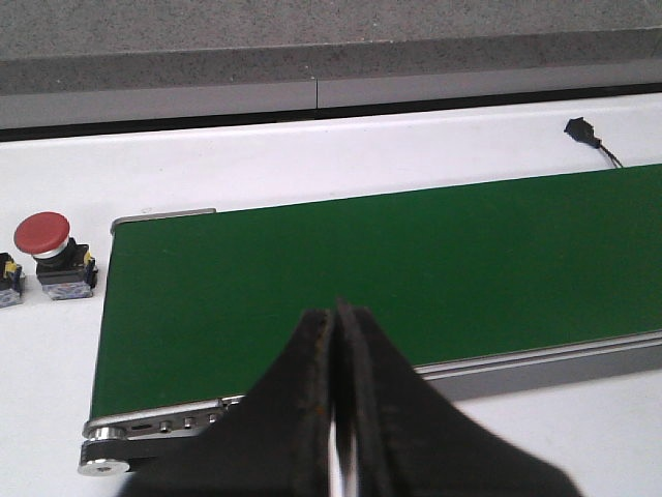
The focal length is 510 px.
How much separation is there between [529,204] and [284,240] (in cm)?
20.0

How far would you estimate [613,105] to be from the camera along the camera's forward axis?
23.93 inches

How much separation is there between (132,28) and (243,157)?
0.541 feet

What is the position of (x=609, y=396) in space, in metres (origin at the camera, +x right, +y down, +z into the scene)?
(0.208, 0.128, 0.384)

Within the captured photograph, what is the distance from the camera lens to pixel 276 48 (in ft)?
1.636

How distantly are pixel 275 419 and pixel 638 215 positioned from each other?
423mm

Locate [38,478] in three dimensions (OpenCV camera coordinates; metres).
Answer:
(-0.195, 0.169, 0.339)

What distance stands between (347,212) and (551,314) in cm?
16.5

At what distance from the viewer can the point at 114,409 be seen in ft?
0.991

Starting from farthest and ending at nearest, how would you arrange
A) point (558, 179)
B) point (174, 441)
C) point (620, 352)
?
point (558, 179) > point (620, 352) > point (174, 441)

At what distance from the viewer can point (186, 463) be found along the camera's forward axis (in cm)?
6.2

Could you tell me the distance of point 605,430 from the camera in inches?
14.46

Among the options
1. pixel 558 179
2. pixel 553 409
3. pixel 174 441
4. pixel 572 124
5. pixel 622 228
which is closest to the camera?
pixel 174 441

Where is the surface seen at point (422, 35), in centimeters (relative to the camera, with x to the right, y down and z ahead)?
(9.2, -19.2, 51.6)

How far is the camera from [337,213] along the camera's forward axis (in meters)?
0.403

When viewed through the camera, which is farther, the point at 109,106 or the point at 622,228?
the point at 109,106

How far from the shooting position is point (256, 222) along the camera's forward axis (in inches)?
15.57

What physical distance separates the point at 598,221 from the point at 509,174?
138 millimetres

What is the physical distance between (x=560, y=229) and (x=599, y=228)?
0.103ft

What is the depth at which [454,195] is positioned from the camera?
418mm

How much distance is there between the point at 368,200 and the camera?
412 mm

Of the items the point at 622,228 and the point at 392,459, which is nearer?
the point at 392,459

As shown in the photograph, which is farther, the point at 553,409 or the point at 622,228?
the point at 622,228
